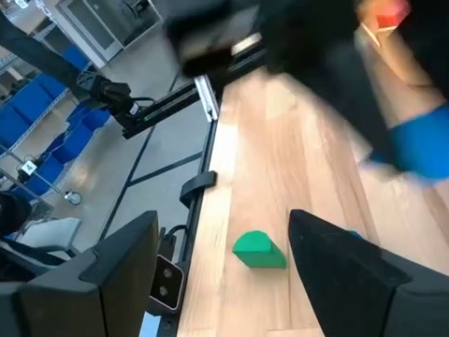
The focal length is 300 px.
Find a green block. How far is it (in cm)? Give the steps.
Pixel: (256, 250)
Opposite edges: (241, 235), (274, 268)
Size in pixels = √((274 - 241)² + (268 - 235)²) = 47 px
Actual size ≈ 4.0 cm
Depth = focal length · actual size / size in pixels = 300 · 4.0 / 47 = 25.5 cm
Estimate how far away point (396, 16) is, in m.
0.34
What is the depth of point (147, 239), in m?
0.09
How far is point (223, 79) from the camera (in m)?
0.58
